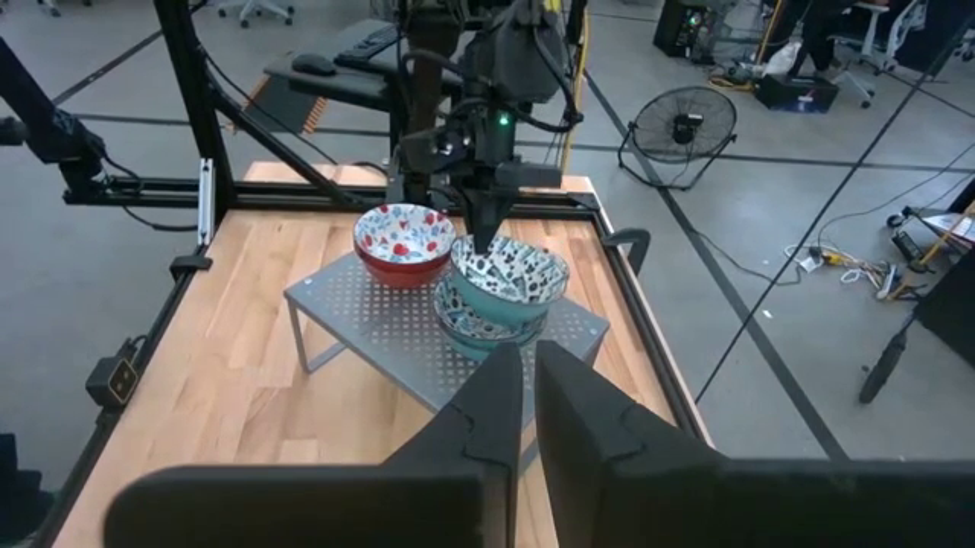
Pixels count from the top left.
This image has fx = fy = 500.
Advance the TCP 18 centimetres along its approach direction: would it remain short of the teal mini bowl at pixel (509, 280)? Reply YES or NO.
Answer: YES
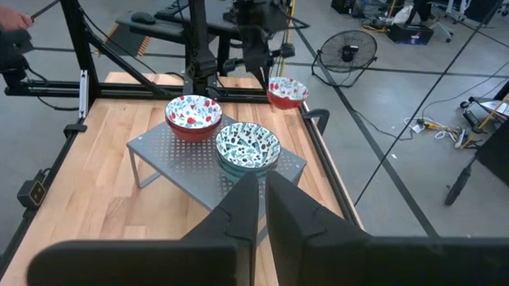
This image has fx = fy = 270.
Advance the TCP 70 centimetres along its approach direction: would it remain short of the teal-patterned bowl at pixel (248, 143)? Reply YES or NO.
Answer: NO
